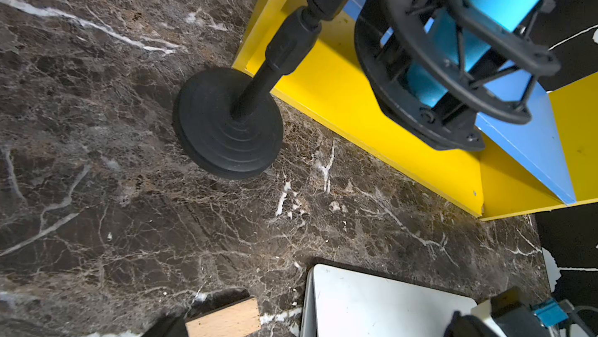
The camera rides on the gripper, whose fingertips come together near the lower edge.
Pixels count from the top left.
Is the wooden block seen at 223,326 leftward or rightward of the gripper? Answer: Left
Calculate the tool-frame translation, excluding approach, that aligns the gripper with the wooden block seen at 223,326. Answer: Left 7.4 centimeters, down 11.4 centimeters
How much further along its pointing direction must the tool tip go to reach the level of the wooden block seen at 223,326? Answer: 8.2 centimeters
